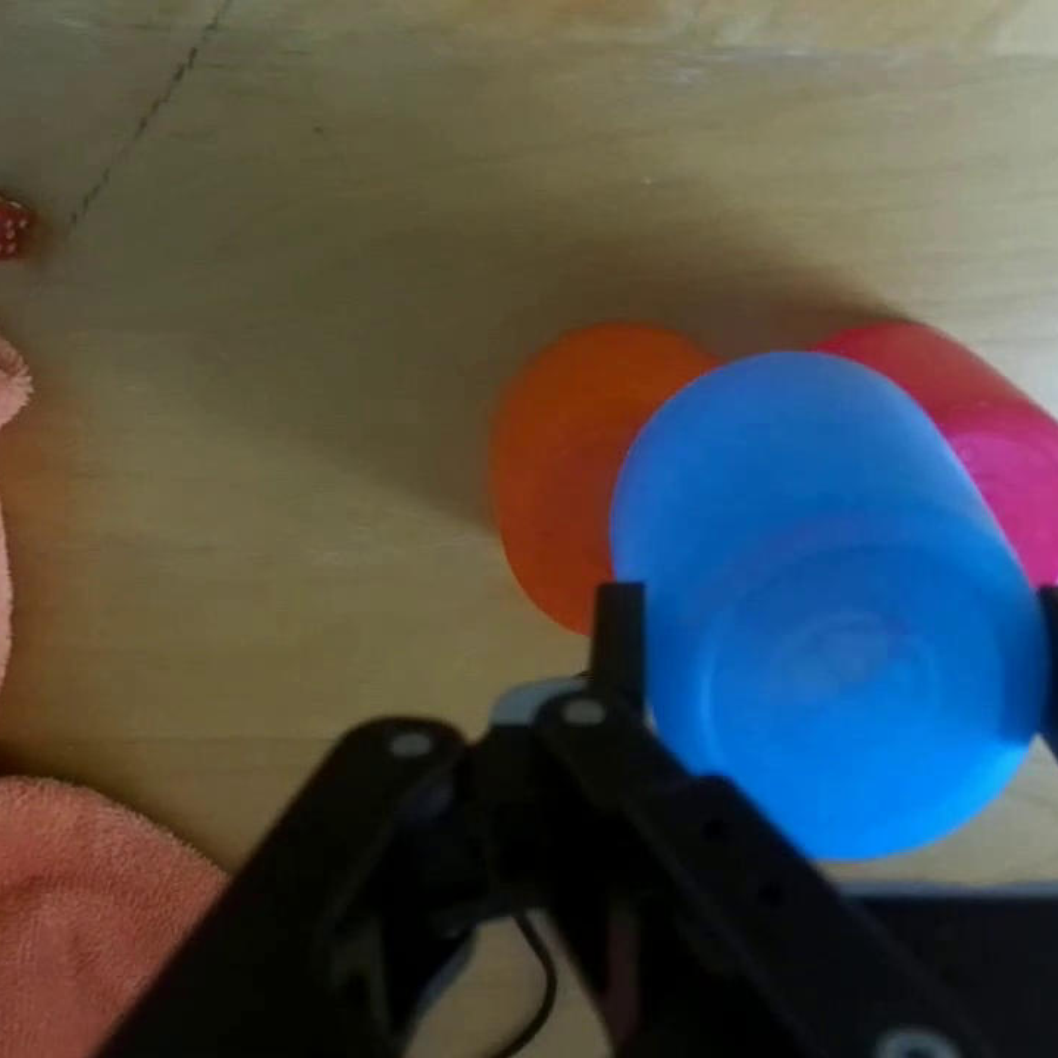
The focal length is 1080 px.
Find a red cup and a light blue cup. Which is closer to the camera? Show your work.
Red cup: at (1017, 450), depth ≈ 23.0 cm
Light blue cup: at (847, 637), depth ≈ 14.8 cm
Comparison: 14.8 < 23.0
Answer: light blue cup
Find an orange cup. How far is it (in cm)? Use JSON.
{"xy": [612, 369], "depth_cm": 25.4}
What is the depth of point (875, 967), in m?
0.075
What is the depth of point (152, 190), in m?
0.289
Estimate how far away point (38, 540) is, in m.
0.313
